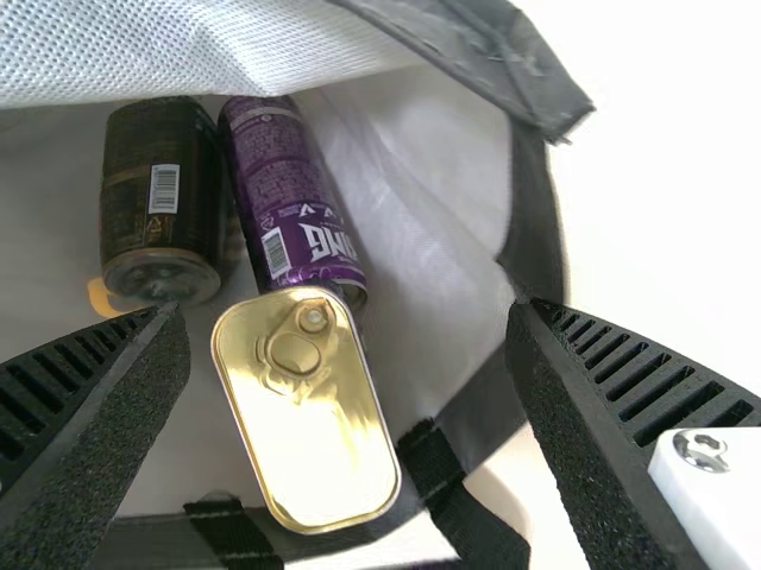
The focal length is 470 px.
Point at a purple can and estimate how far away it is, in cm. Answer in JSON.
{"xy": [280, 191], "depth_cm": 25.4}
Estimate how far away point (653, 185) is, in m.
0.296
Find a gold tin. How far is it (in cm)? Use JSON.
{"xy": [315, 429], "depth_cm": 18.6}
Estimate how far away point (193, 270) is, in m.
0.259
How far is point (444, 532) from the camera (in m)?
0.214
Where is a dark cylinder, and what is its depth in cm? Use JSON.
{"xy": [161, 196], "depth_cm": 25.9}
